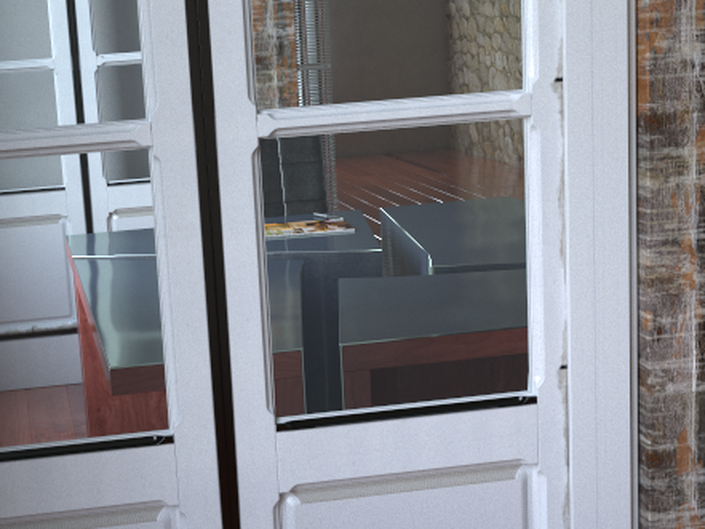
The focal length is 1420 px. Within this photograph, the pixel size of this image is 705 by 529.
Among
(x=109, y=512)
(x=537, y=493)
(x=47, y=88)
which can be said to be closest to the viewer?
(x=47, y=88)

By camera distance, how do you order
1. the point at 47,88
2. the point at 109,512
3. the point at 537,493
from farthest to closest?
the point at 537,493 → the point at 109,512 → the point at 47,88

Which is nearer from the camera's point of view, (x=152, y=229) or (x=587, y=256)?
(x=152, y=229)

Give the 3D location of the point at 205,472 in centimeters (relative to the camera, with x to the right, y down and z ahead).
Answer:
(-21, 30, 205)

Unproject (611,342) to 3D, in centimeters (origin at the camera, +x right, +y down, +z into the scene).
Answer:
(38, 12, 216)

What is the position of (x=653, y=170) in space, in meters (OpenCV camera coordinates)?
(0.43, -0.14, 2.11)

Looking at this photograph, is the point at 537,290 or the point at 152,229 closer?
the point at 152,229

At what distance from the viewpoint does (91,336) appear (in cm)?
199

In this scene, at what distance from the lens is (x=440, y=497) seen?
2.16 meters

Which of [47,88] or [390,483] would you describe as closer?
[47,88]

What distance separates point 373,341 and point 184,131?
0.42m

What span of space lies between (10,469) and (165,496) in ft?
0.75

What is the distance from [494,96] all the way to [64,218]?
2.10ft

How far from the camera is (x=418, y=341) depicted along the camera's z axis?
211cm

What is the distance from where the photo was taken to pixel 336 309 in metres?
2.07

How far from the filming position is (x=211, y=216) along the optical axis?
1.99 meters

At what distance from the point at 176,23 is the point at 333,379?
1.86 ft

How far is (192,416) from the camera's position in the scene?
2.03m

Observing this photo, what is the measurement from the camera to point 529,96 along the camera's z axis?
6.80 feet

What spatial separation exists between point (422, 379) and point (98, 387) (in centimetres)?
48

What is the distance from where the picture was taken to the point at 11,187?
1.92m

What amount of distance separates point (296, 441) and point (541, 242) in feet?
1.52

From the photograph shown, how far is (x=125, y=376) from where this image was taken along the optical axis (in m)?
2.01
